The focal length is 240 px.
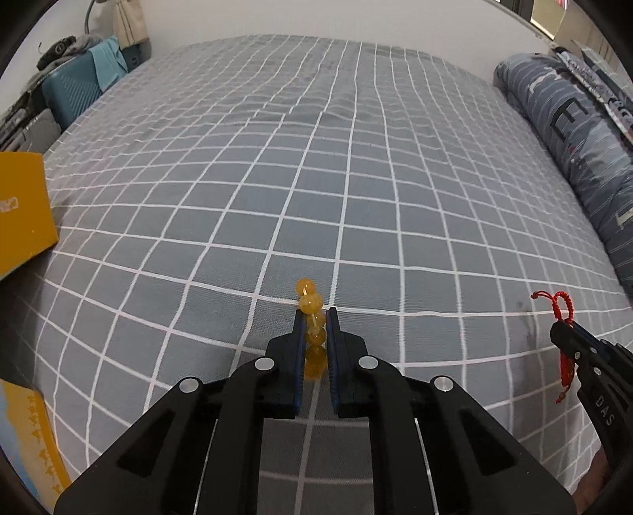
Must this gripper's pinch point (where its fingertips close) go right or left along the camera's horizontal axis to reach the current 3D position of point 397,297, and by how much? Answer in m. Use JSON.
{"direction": "right", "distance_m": 0.059}

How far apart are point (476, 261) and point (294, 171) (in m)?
0.199

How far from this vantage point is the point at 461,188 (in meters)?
0.253

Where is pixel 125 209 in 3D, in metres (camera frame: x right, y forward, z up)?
(-0.199, 0.195, 0.054)

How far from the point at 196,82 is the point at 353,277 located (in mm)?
598

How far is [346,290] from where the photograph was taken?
164mm

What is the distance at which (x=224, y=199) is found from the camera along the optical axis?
0.679 ft

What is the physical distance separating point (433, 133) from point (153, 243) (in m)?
0.424

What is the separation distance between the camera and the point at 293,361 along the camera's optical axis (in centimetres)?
7.7

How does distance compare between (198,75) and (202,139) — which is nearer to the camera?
(202,139)

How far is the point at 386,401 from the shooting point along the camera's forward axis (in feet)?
0.184

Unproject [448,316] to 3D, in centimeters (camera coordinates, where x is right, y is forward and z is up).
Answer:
(9.8, 15.5, -4.1)

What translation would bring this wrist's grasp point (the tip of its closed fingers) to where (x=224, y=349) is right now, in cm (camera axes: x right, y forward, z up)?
(-5.4, 0.3, -1.9)

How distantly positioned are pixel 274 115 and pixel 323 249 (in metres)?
0.257

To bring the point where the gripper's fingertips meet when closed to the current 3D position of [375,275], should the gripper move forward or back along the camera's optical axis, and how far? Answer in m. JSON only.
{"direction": "forward", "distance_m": 0.042}

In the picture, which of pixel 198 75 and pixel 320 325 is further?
pixel 198 75

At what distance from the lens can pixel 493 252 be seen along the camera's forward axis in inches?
7.68

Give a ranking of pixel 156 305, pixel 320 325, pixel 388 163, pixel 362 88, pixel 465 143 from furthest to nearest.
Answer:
pixel 362 88, pixel 465 143, pixel 388 163, pixel 156 305, pixel 320 325

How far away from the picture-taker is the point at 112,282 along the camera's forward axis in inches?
5.80

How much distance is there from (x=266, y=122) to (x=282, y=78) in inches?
9.42

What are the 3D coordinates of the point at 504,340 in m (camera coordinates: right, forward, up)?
(0.152, 0.142, -0.064)

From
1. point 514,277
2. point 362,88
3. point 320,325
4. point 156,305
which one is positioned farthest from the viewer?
point 362,88

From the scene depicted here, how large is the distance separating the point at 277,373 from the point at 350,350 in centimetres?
2.8

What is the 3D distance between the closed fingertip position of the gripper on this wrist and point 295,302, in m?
0.029

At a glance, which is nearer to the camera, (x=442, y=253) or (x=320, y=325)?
(x=320, y=325)

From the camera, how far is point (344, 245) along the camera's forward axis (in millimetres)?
186

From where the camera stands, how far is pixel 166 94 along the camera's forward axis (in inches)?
15.54
